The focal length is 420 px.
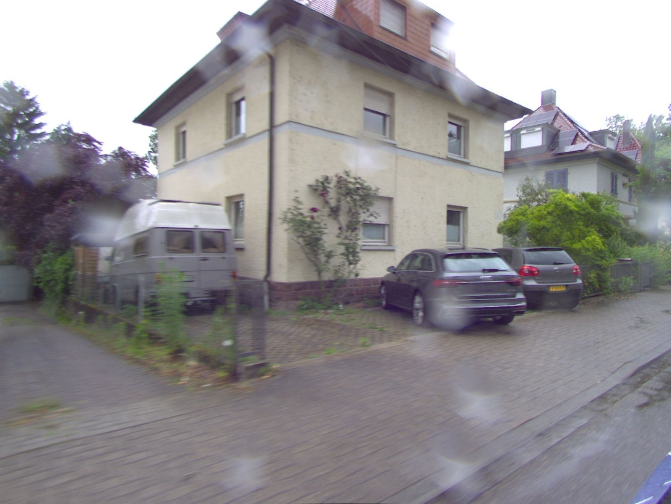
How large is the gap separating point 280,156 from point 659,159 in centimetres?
2104

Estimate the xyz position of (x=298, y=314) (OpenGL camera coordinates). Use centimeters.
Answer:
(-80, -132, -925)

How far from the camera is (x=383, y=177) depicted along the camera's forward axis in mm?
11420

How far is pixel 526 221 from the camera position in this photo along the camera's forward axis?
11700 mm

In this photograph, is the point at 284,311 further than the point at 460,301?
Yes

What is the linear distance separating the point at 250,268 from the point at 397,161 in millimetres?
4967

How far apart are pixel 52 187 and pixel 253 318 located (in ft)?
50.7

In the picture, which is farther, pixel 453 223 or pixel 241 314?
pixel 453 223

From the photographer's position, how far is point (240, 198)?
11825 millimetres

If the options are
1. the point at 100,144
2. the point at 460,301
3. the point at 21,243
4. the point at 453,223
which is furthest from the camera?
the point at 100,144

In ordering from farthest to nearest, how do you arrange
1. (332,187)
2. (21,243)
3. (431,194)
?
(21,243) > (431,194) > (332,187)

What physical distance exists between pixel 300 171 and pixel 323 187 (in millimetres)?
685

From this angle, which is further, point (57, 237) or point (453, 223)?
point (57, 237)

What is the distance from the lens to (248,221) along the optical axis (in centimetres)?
1107

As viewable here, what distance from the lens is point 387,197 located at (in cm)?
1177

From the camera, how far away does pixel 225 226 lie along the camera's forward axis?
32.9 feet

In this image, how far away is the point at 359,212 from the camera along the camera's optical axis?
10.1 metres

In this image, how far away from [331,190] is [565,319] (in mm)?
5898

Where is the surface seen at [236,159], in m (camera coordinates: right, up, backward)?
(-2.75, 2.46, -11.61)

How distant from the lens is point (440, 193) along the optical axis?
13.0 metres

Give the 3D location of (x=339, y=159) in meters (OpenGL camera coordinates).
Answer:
(0.10, 2.23, -10.43)

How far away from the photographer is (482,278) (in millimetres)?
6797

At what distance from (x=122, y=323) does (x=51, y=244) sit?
11.6 metres
